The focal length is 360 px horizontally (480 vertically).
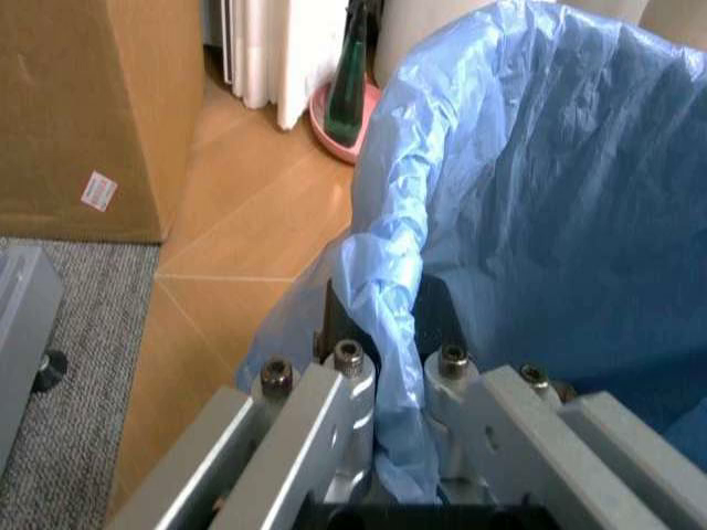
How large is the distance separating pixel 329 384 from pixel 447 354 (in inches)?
1.26

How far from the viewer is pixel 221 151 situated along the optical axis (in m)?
0.642

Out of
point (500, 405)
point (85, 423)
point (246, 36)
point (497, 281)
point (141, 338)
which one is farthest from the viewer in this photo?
point (246, 36)

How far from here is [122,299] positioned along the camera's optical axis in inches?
18.42

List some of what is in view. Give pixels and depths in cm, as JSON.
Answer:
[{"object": "bin", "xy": [551, 199], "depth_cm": 19.1}]

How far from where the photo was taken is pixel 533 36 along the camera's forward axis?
5.42 inches

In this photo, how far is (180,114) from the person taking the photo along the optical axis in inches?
21.32

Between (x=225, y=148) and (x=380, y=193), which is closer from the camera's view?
(x=380, y=193)

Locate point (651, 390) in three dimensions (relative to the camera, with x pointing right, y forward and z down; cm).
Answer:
(16.1, 18.8, 5.0)

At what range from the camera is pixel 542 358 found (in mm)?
229

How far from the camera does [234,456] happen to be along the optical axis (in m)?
0.076

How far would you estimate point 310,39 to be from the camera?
2.083 feet

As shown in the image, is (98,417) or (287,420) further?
(98,417)

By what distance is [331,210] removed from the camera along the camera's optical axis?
2.066ft

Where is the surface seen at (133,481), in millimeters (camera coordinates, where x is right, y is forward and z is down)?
(-230, 374, 172)

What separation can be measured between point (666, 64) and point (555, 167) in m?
0.050

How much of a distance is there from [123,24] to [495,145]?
375 millimetres
